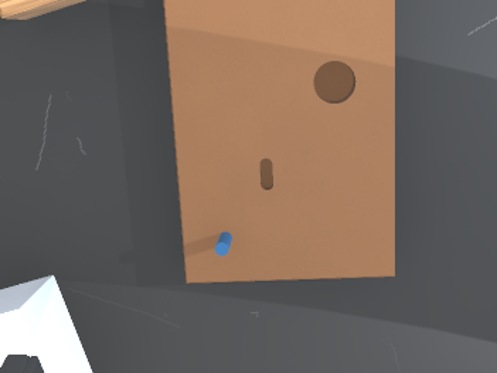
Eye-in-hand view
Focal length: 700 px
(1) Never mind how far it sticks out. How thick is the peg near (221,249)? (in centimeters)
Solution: Approx. 0.4 cm
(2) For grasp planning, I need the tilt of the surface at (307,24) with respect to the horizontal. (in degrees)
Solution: Approx. 0°
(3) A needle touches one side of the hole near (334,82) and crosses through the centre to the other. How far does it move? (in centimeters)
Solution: Approx. 1.3 cm
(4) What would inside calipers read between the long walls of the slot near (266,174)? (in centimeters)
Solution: Approx. 0.4 cm
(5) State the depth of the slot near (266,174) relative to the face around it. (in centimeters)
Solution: Approx. 0.5 cm
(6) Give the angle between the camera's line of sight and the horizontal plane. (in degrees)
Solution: Approx. 77°
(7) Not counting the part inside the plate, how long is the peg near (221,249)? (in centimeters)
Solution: Approx. 1.2 cm
